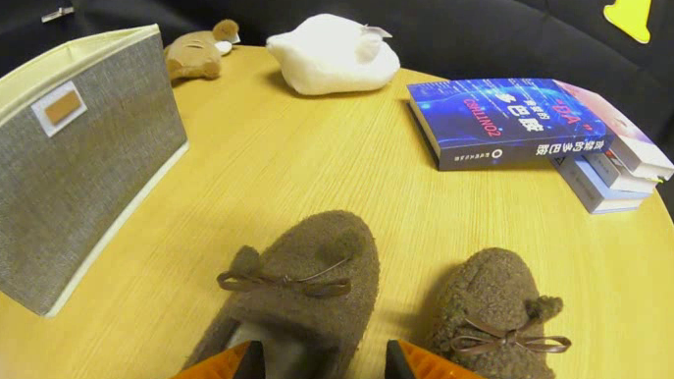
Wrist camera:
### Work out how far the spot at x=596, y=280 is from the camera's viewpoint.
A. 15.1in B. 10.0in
B

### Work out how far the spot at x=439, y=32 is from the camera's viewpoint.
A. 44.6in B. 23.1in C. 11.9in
B

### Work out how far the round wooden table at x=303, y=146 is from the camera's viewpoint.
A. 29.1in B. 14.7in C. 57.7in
B

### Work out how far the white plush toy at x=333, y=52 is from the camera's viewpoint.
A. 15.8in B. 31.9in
A

